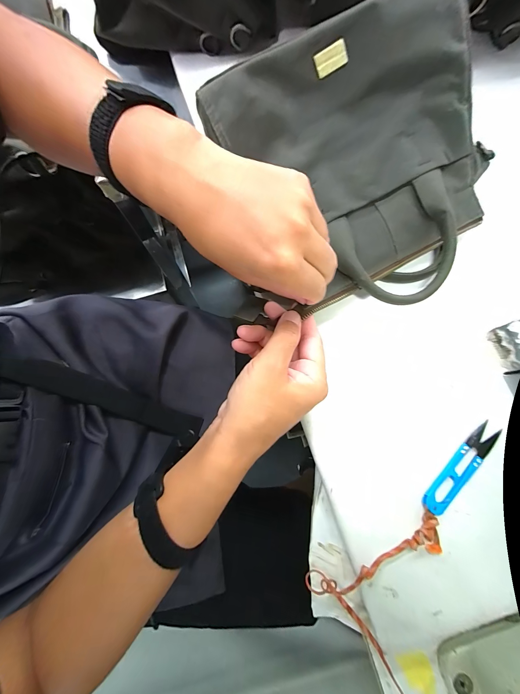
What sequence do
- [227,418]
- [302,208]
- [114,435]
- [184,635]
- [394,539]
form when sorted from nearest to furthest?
[302,208] < [227,418] < [394,539] < [114,435] < [184,635]

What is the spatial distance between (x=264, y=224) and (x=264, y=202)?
0.047 ft

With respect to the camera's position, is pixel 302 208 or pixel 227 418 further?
pixel 227 418

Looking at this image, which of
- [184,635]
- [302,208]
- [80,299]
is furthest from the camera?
[184,635]

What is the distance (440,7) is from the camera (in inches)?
8.55

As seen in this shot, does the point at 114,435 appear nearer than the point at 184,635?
Yes

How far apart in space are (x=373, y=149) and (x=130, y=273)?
0.552m

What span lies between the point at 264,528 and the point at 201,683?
0.294 m

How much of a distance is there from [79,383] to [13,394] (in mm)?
59

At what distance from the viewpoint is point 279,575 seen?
35.9 centimetres

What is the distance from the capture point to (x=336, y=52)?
223 mm

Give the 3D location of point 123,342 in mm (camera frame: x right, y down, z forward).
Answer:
(-193, -6, 378)

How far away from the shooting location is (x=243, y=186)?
0.168 m

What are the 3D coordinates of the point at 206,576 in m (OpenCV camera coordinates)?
(-0.069, 0.294, 0.343)

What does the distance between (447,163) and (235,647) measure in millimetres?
782

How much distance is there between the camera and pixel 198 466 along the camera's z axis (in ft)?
0.679

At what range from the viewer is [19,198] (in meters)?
0.430

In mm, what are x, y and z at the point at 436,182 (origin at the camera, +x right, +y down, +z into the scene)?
(172, -160, 260)

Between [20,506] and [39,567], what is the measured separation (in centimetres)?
7.8

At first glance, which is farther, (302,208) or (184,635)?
(184,635)

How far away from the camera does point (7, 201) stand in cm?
42.0

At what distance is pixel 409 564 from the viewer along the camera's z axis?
0.758 ft

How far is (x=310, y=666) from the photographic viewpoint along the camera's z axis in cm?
40.6
